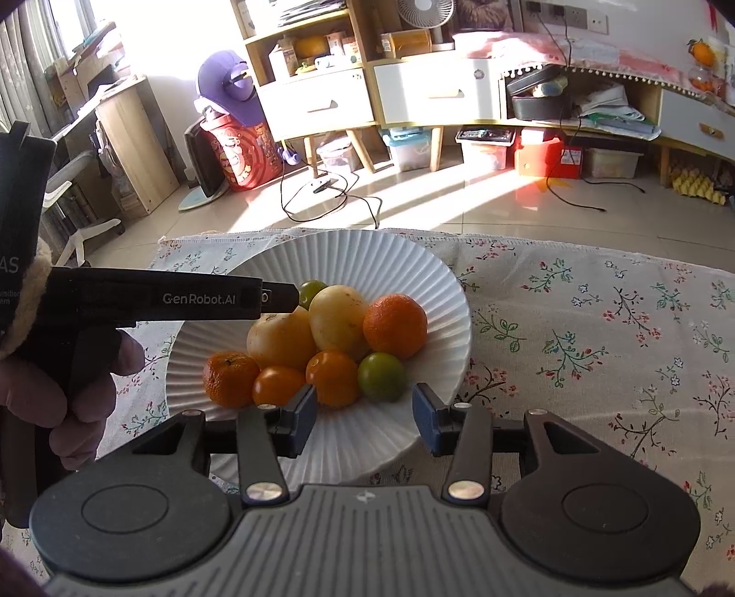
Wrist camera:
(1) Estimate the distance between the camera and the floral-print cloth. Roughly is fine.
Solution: 214 millimeters
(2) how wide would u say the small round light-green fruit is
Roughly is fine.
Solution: 27 millimeters
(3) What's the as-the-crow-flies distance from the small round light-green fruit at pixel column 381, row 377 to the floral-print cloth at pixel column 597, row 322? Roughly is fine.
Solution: 172 millimeters
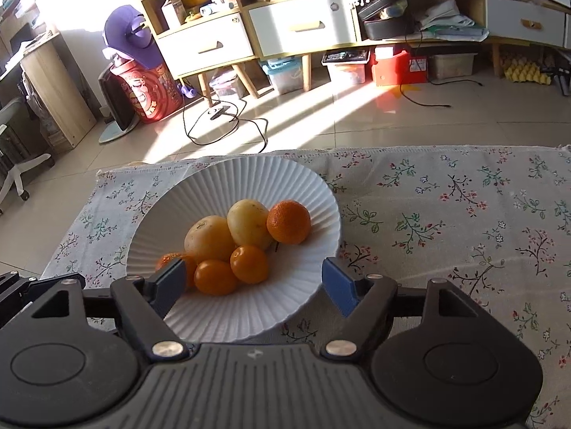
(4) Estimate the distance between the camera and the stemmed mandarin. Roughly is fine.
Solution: 242 millimeters
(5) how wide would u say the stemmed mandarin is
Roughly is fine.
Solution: 38 millimeters
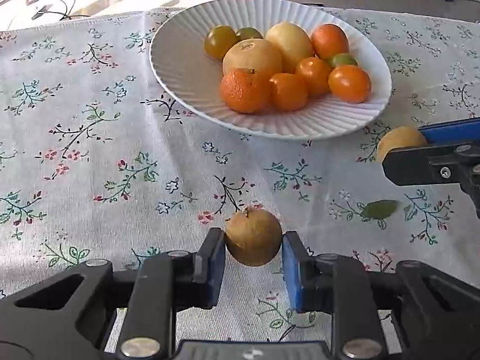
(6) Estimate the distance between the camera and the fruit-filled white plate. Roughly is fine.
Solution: 281 millimeters
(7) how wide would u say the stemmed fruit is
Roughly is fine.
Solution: 24 millimeters
